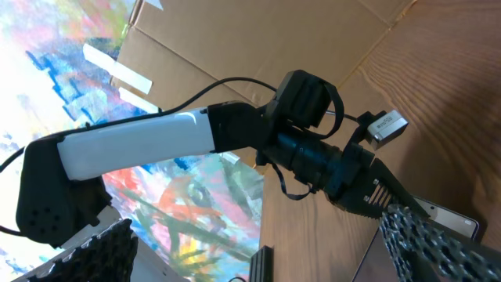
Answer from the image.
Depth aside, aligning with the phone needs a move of 162 millimeters to the right and 212 millimeters down.
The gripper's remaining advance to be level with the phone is 151 millimeters.
